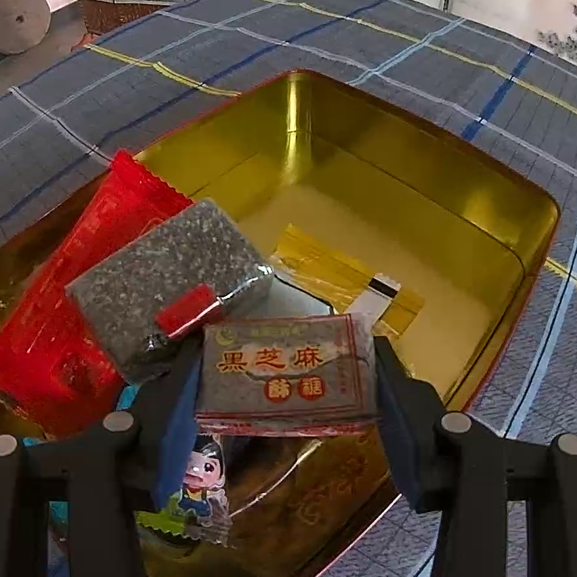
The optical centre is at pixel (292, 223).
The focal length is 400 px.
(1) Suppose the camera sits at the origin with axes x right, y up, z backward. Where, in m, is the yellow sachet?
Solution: 0.026, -0.014, -0.171
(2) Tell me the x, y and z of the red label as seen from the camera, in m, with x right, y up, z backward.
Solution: -0.028, -0.021, -0.112
